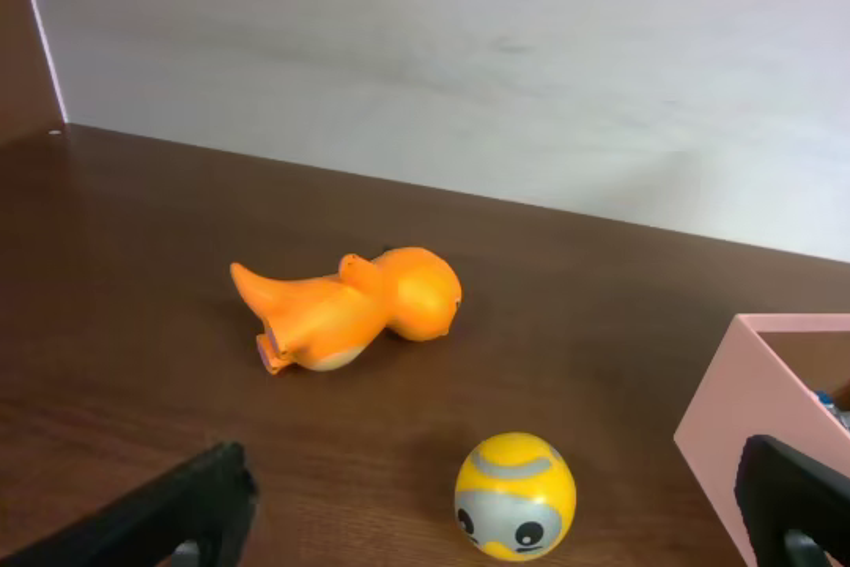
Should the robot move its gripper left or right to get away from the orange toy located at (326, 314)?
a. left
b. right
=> b.
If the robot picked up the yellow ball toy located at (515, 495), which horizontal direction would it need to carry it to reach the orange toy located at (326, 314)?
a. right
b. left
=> b.
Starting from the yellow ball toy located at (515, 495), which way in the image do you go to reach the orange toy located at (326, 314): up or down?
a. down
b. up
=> b.
